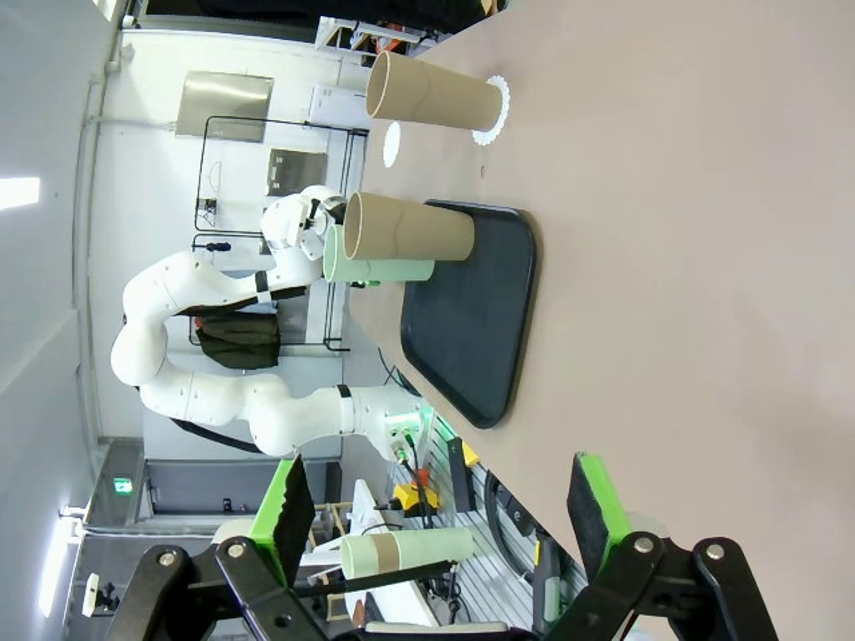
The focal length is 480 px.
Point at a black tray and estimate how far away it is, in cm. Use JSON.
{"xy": [464, 317], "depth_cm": 64.6}
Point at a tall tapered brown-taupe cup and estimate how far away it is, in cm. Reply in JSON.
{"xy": [410, 90], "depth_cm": 50.7}
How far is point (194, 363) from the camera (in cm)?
414.4
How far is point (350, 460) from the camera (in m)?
4.630
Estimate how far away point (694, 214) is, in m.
0.318
